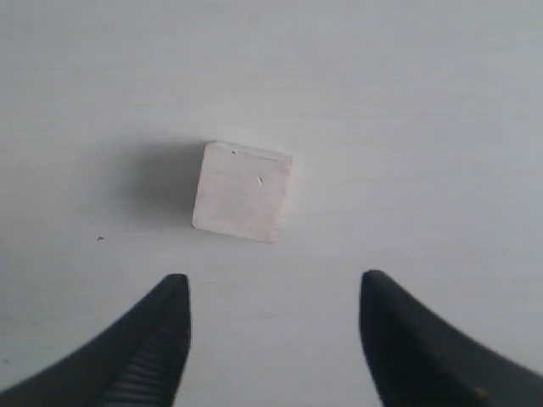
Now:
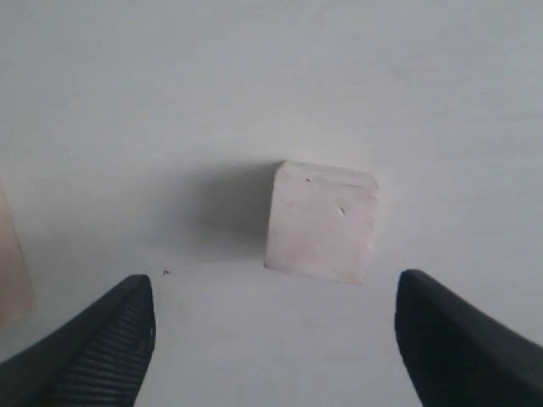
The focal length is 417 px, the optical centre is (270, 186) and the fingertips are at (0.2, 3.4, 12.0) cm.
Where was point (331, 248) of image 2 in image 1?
[249, 210]
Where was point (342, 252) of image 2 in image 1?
[258, 214]
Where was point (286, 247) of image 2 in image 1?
[211, 208]
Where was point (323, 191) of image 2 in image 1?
[245, 163]
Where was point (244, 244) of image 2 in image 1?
[172, 213]
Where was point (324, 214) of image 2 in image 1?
[245, 181]
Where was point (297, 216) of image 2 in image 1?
[222, 182]
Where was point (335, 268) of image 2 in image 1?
[252, 228]
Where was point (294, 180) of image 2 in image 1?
[222, 151]
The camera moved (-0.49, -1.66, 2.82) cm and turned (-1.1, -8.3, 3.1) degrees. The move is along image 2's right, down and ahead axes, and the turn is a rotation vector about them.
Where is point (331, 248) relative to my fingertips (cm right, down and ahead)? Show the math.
Same point in image 1: (249, 210)
Lens distortion: small
Without the rotation = (249, 210) rotated by (1.1, 8.3, -3.1) degrees = (311, 201)
Parallax in y = 201 - 248 = -47 px
Pixels from centre = 201 - 186 = 15 px
Depth = (focal length * move down - pixels from centre * move ahead) / parallax = (417 * (-1.66) - 15 * 2.82) / (-47) = (-692.22 - 42.3) / (-47) = -734.52 / (-47) = 15.6 cm
Right of the camera = (x - centre x) * depth / focal length = (331 - 270) * 15.6 / 417 = 2.3 cm
Down from the camera = (y - centre y) * depth / focal length = (248 - 186) * 15.6 / 417 = 2.3 cm
From the fingertips = (right, down, depth) - fingertips = (2.3, 2.3, 15.6) - (0.2, 3.4, 12.0) = (2.1, -1.1, 3.6) cm
Between the fingers? no
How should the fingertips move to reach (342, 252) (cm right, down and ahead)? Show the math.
Same point in image 1: (258, 214)
Lens distortion: small
Without the rotation = (258, 214) rotated by (1.1, 8.3, -3.1) degrees = (320, 205)
Parallax in y = 205 - 252 = -47 px
Pixels from centre = 205 - 186 = 19 px
Depth = (focal length * move down - pixels from centre * move ahead) / parallax = (417 * (-1.66) - 19 * 2.82) / (-47) = (-692.22 - 53.58) / (-47) = -745.8 / (-47) = 15.9 cm
Right of the camera = (x - centre x) * depth / focal length = (342 - 270) * 15.9 / 417 = 2.7 cm
Down from the camera = (y - centre y) * depth / focal length = (252 - 186) * 15.9 / 417 = 2.5 cm
From the fingertips = (right, down, depth) - fingertips = (2.7, 2.5, 15.9) - (0.2, 3.4, 12.0) = (2.5, -0.9, 3.9) cm
Between the fingers? no
